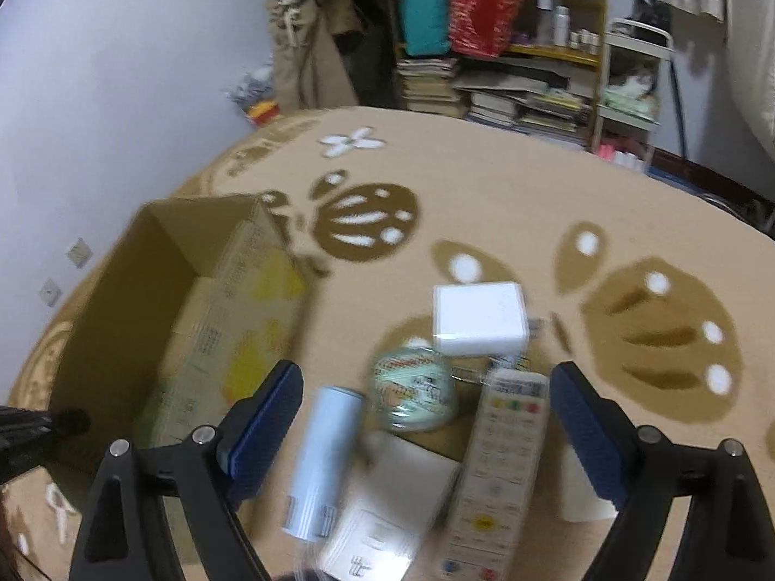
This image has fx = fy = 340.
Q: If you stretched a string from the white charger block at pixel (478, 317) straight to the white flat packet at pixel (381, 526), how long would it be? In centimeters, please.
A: Around 15 cm, point to point.
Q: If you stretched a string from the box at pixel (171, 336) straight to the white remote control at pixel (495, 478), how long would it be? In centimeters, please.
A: Around 31 cm, point to point.
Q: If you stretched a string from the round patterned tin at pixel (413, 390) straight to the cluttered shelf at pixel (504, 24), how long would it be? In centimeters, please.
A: Around 94 cm, point to point.
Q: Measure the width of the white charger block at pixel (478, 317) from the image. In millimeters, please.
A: 66 mm
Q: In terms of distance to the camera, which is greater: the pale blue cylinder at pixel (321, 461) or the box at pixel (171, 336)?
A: The more distant is the box.
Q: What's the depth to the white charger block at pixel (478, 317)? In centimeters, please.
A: Approximately 23 cm.
